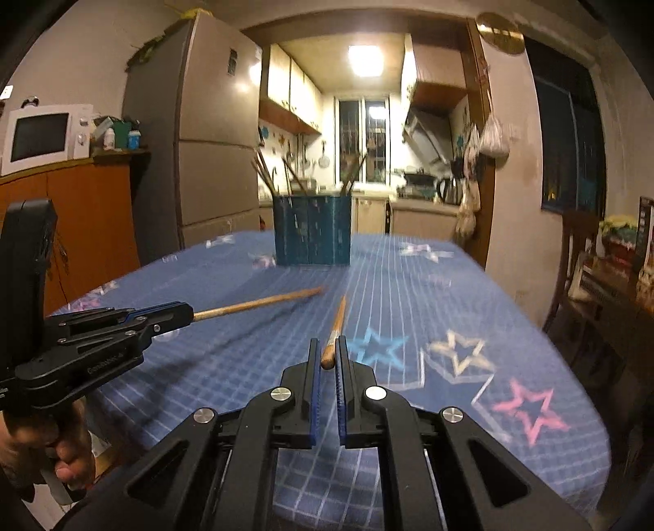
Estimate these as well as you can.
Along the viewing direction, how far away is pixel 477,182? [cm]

119.4 cm

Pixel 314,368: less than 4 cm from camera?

no

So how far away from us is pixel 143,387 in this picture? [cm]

16.5 cm

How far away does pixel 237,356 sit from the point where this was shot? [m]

0.224 m

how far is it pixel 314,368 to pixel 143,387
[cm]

18.2 cm

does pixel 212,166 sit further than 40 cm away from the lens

yes

